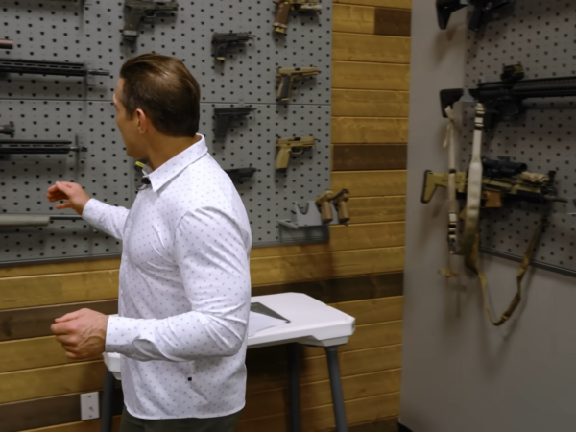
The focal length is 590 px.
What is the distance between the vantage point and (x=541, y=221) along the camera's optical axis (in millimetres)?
2107

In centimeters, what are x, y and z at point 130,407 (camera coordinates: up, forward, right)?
(-50, 155, -42)

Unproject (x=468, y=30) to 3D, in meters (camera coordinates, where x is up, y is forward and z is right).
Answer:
(0.77, 2.46, 0.74)

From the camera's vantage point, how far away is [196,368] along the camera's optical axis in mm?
1473

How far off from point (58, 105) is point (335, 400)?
1.52 m

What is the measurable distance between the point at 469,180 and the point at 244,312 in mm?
1254

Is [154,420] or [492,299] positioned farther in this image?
[492,299]

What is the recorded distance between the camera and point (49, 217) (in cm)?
216

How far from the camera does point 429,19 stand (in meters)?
2.67

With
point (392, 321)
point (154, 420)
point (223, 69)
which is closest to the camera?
point (154, 420)

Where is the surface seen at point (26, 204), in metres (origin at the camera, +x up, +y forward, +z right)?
(0.04, 2.18, -0.97)

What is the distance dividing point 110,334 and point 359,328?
1.75 m

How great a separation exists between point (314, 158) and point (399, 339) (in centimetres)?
103

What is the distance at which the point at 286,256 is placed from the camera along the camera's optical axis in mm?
2653

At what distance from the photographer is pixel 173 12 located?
7.60 ft

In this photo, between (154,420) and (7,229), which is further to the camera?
(7,229)

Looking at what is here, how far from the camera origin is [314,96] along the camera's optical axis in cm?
262

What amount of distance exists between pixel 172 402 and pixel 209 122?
1.28 meters

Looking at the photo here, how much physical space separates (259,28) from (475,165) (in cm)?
105

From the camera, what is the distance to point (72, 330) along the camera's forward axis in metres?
1.26

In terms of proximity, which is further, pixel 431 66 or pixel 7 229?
pixel 431 66

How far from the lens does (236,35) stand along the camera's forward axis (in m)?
2.39

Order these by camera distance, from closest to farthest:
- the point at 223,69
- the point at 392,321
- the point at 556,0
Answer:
the point at 556,0, the point at 223,69, the point at 392,321
